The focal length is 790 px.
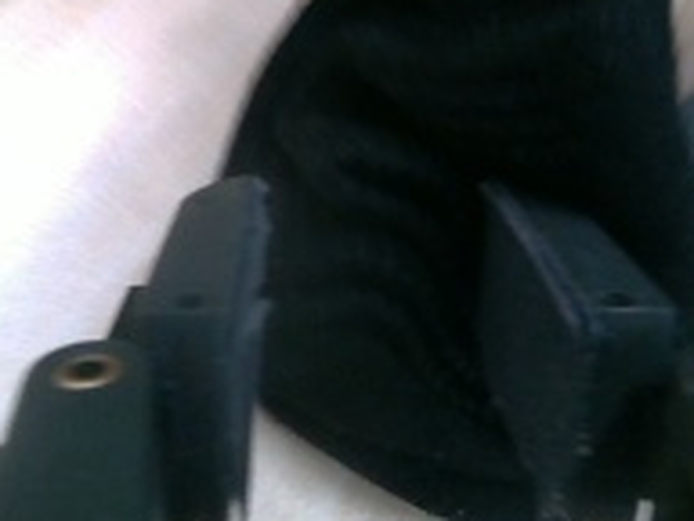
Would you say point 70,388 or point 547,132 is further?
point 547,132

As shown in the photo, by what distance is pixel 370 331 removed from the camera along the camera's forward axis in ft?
0.33

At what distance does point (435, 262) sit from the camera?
9.6 centimetres

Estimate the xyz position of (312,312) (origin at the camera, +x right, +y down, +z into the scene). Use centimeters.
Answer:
(-0.4, 0.6, 10.0)

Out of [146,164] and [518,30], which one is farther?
[146,164]

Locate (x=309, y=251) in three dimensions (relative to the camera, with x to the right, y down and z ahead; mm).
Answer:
(-5, -1, 99)

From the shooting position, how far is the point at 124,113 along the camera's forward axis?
0.418 ft

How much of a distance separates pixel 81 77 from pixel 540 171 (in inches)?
3.10

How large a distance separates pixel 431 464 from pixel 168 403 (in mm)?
48

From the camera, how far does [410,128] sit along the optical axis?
93 mm

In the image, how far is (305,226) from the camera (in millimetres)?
100

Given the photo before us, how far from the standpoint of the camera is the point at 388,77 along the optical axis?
9.1 centimetres

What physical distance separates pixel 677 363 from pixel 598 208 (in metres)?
0.02

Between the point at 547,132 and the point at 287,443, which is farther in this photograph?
the point at 287,443

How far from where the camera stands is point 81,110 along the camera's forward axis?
12.4cm

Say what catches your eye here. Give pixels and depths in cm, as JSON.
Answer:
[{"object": "black cloth", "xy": [471, 208], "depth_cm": 9.5}]

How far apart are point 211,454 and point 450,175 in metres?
0.04

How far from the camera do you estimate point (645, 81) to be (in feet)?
0.26
